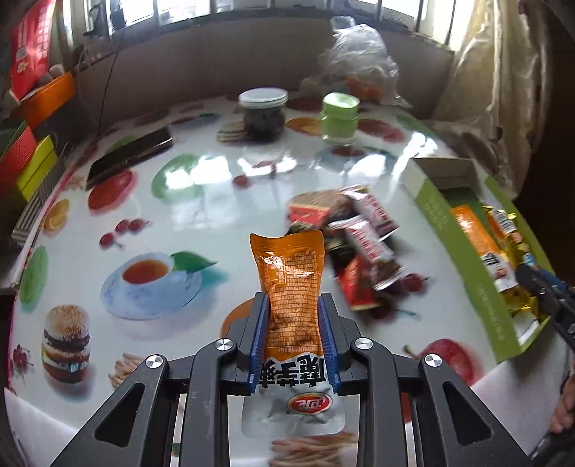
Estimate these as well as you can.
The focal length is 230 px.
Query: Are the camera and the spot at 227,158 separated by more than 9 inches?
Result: yes
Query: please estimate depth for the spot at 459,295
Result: around 169 millimeters
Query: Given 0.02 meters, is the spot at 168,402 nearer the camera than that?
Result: no
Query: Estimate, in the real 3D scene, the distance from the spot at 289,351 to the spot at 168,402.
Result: around 68 millimeters
